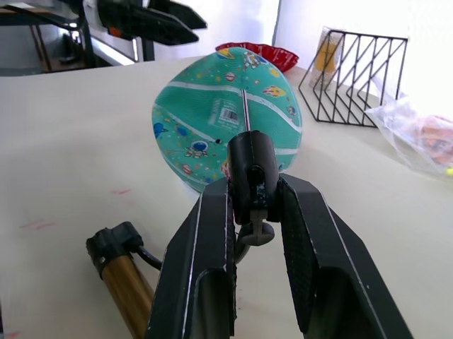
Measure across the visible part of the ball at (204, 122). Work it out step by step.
Real size ≈ 15.9 cm
Opposite edges: (154, 136), (296, 98)
Apparent size = √((296 - 154)² + (136 - 98)²) = 147 px
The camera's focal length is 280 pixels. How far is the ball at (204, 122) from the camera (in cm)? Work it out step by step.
Distance = focal length · real size / apparent size = 280 · 15.9 / 147 = 30.3 cm
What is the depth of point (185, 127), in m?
0.309
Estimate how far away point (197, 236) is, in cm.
6.7
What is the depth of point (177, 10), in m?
0.313
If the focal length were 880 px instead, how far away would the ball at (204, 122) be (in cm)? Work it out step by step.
Distance = focal length · real size / apparent size = 880 · 15.9 / 147 = 95.2 cm
